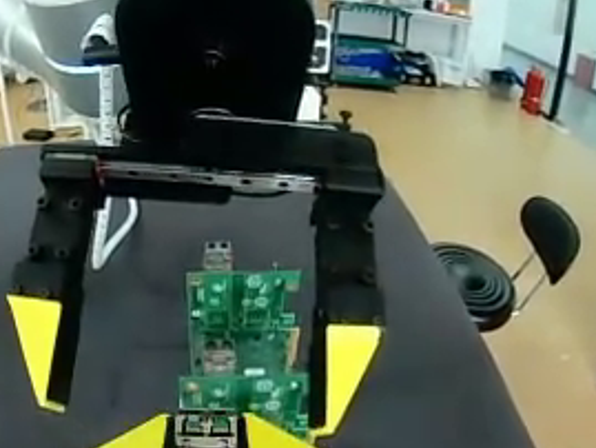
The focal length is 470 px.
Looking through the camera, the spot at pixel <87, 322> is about 405 millimeters away.
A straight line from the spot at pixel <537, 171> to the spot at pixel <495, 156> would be 297 millimeters long.
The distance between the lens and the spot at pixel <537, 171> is 2701 millimeters.
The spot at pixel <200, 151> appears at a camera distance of 174 millimeters.
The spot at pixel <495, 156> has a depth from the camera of 2809 millimeters.
